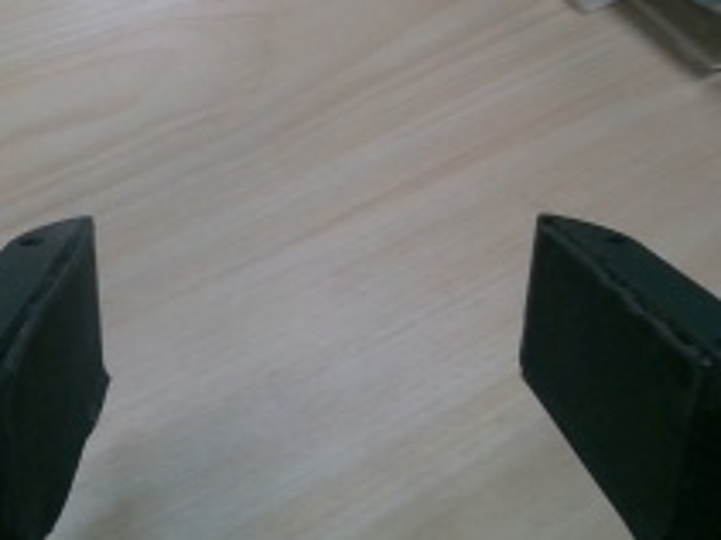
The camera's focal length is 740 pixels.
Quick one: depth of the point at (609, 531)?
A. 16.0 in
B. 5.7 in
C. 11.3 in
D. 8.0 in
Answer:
B. 5.7 in
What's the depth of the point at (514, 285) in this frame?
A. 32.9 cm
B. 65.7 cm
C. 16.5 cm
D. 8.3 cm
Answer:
C. 16.5 cm
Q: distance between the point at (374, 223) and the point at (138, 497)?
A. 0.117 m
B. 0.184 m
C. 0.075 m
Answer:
C. 0.075 m
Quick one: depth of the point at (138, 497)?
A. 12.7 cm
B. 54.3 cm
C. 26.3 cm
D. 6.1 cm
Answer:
A. 12.7 cm
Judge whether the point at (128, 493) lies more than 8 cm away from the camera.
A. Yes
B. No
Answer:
A. Yes
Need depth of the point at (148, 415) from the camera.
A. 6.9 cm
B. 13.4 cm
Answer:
B. 13.4 cm
